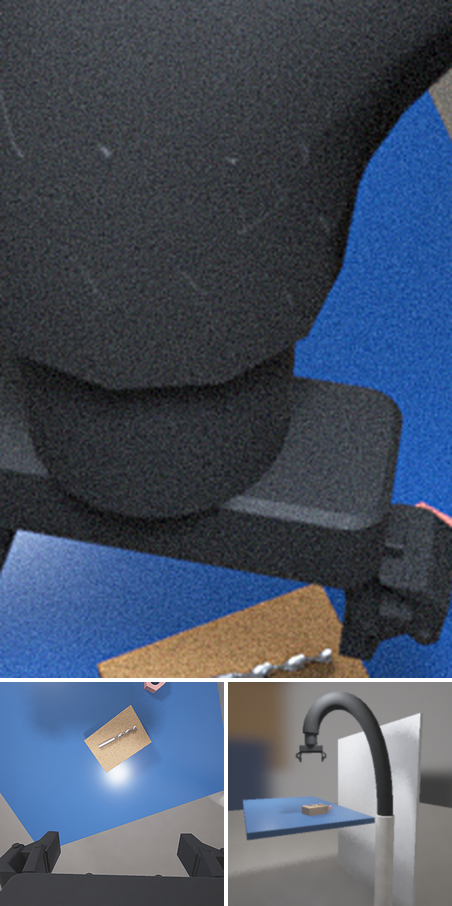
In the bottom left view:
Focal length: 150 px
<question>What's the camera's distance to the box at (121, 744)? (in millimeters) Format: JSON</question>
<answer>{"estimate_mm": 321}</answer>
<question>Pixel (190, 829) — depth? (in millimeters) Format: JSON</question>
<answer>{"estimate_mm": 1292}</answer>
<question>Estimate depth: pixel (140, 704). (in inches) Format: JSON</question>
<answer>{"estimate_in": 13.1}</answer>
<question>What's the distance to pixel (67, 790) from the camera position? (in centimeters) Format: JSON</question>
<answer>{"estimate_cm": 40.0}</answer>
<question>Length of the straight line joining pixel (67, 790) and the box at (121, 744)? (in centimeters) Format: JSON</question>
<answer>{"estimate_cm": 18.9}</answer>
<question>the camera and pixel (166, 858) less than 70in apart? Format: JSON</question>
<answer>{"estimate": true}</answer>
